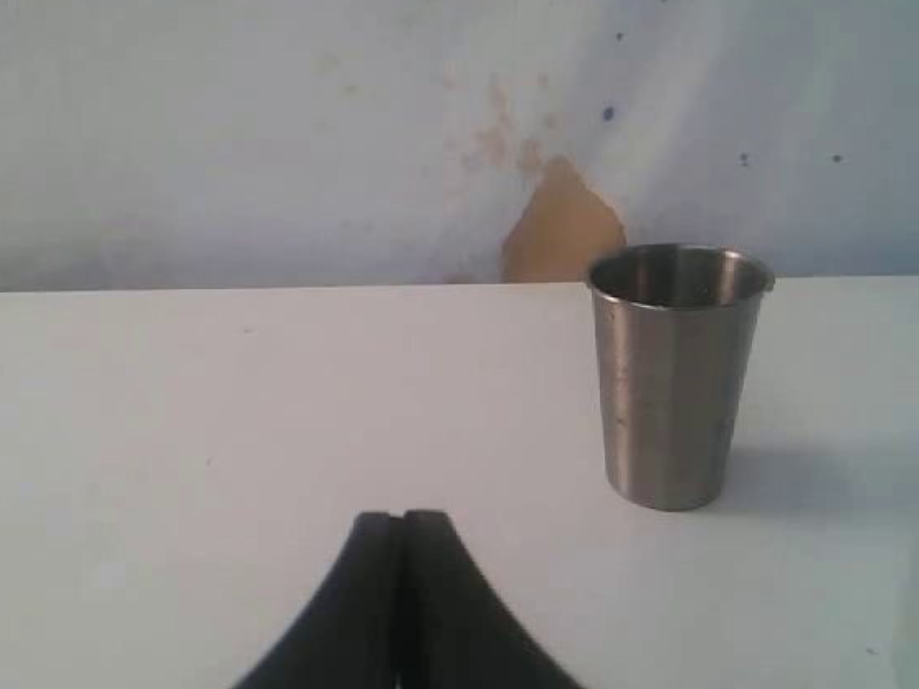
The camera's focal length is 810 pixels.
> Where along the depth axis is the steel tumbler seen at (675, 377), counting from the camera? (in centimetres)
It's 38.9 centimetres away.
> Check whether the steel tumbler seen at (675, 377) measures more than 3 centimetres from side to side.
Yes.
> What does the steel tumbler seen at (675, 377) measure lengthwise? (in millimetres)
Roughly 138 millimetres.
